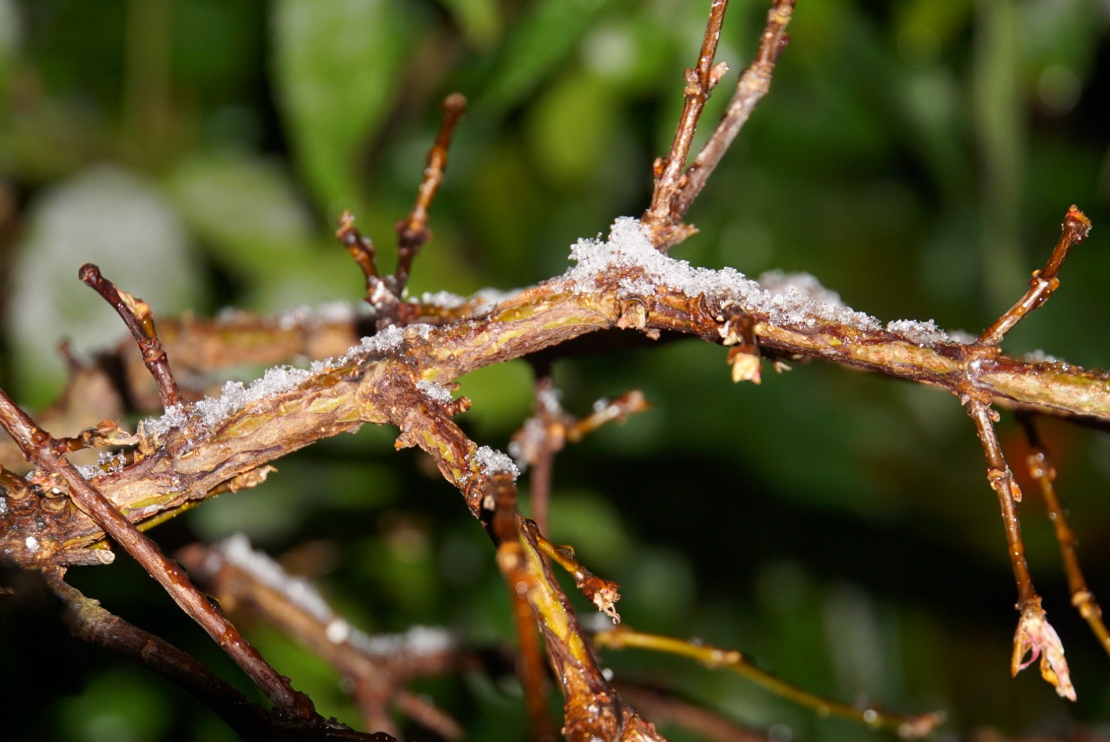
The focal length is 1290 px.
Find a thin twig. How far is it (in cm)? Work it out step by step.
Position in the image: (767, 680)
Edges: (598, 634), (930, 730)
Apparent span = √((930 − 598)² + (730 − 634)²) = 346 px
Physical span ≈ 5.6 cm
Distance = focal length × physical span ÷ apparent span = 1290 × 5.6 ÷ 346 = 20.9 cm
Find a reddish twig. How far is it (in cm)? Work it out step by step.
Position in the image: (1028, 597)
Edges: (977, 400), (1059, 695)
Apparent span = √((1059 − 977)² + (695 − 400)²) = 306 px
Physical span ≈ 3.5 cm
Distance = focal length × physical span ÷ apparent span = 1290 × 3.5 ÷ 306 = 14.8 cm
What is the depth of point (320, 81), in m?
0.270
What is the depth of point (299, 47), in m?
0.268
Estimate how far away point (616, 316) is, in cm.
16.4
